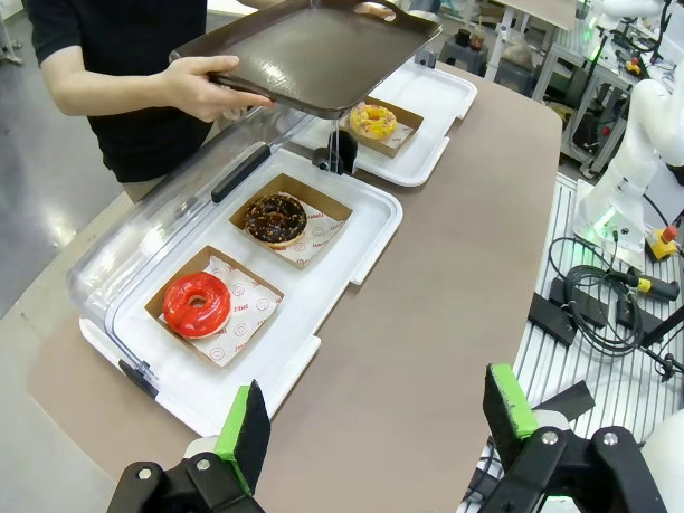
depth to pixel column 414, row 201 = 68.7 centimeters
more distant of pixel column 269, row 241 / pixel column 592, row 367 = Pixel column 592, row 367
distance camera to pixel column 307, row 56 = 53.6 centimeters
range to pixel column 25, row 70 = 244.7 centimeters
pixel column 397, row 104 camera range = 85.2 centimeters
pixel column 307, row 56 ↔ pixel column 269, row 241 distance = 27.6 centimeters
